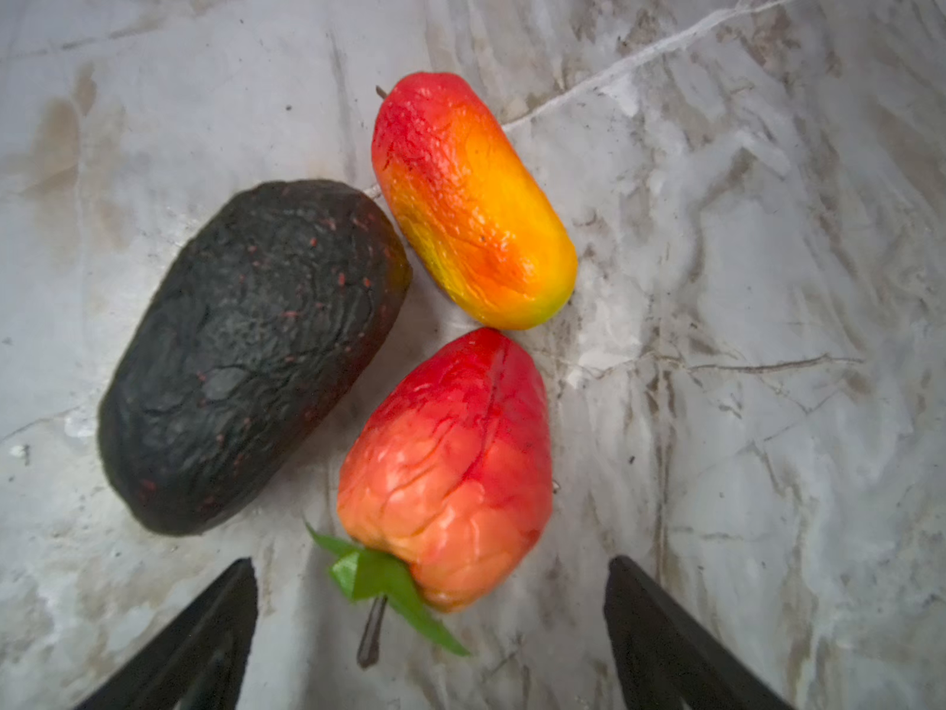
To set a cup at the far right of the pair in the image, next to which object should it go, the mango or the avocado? the mango
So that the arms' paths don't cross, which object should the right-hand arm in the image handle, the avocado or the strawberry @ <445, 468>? the strawberry
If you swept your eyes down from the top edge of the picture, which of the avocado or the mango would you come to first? the mango
